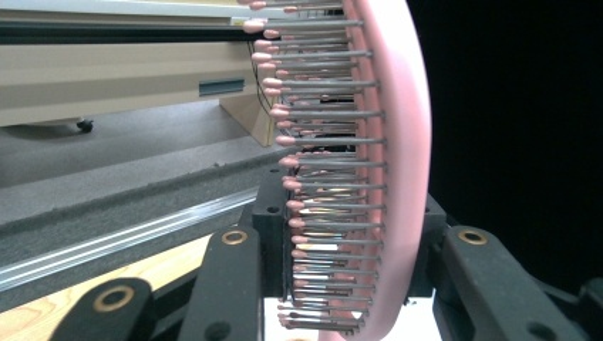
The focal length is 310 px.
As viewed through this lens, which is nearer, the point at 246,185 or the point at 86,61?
the point at 86,61

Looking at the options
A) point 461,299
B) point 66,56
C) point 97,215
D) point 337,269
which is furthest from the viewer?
point 97,215

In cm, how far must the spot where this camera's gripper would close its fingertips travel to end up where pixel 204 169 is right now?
145.0

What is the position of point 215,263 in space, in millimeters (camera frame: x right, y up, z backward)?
(-18, -19, -64)

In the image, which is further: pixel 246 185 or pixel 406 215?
pixel 246 185

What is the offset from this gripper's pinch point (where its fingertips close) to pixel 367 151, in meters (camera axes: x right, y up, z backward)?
(0.006, 0.012, 0.042)

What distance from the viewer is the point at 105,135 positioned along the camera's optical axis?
1.574m

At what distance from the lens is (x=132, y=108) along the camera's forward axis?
1.210 metres

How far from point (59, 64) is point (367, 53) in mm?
1267

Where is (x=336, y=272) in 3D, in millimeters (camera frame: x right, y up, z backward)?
(9, -28, -84)

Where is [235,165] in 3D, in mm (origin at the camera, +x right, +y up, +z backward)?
(-334, 26, -1550)

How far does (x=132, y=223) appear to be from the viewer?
1.170 metres

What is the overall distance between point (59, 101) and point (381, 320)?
132.2cm

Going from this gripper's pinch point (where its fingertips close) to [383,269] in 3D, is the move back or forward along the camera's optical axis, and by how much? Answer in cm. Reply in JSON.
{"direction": "back", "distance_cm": 3.8}

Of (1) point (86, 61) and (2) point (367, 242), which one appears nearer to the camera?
(2) point (367, 242)

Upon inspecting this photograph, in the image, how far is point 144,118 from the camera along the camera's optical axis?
1763 mm

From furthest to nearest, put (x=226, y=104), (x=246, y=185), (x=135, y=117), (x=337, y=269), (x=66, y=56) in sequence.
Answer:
(x=226, y=104) > (x=135, y=117) > (x=246, y=185) > (x=66, y=56) > (x=337, y=269)

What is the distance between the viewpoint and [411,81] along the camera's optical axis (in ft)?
0.202

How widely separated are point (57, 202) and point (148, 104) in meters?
0.514

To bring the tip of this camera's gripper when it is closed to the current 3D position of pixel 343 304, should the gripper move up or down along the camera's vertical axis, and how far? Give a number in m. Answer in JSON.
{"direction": "down", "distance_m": 0.031}

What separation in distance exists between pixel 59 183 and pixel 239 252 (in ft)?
5.085

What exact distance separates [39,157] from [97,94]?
1.808ft

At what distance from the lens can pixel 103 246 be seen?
107.3cm

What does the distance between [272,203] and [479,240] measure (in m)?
0.052

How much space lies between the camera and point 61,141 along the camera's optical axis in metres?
1.483

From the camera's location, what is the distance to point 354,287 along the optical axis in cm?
8.3

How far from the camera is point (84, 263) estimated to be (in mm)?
1025
